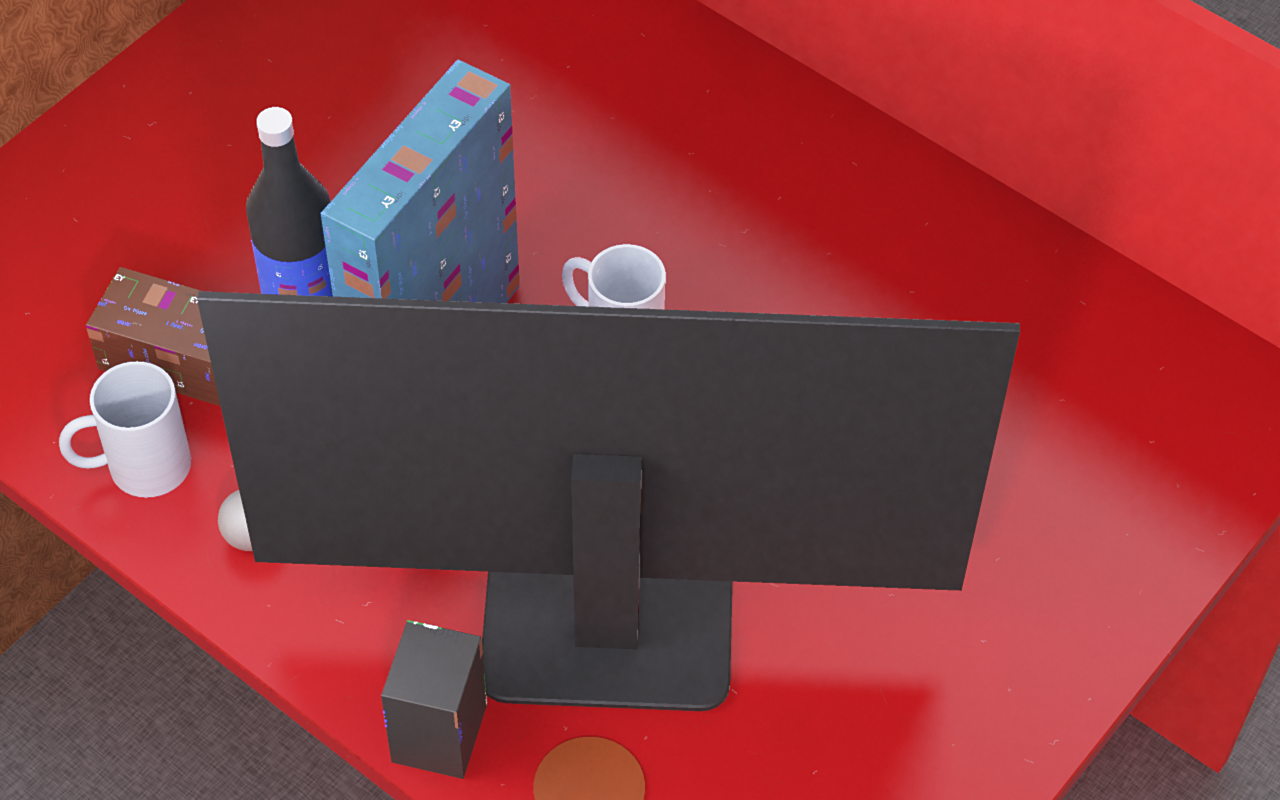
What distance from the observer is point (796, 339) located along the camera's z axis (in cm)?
188.8

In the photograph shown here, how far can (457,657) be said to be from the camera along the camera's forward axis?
2097 millimetres

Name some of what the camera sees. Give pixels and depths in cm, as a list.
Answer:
- bottle (287, 215): 225.5 cm
- box (435, 699): 207.4 cm

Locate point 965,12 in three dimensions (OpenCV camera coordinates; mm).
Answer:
(311, -370, 2417)

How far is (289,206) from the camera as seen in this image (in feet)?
7.383

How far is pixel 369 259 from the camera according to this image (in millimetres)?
2156

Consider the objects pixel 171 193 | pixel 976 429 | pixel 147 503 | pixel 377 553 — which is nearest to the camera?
pixel 976 429

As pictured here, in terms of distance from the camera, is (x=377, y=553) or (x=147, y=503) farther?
(x=147, y=503)

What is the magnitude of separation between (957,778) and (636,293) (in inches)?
22.19

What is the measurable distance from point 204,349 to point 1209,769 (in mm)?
1381

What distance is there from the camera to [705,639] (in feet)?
7.341

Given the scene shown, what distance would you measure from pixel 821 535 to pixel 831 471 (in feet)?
0.321

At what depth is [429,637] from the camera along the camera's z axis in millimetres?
2107

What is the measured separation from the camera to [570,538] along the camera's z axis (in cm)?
213.3

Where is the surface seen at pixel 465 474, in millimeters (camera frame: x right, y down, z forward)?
(-142, 61, 2058)

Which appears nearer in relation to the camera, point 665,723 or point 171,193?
point 665,723

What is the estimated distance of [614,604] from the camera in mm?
2168

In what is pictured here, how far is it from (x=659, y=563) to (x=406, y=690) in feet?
0.803
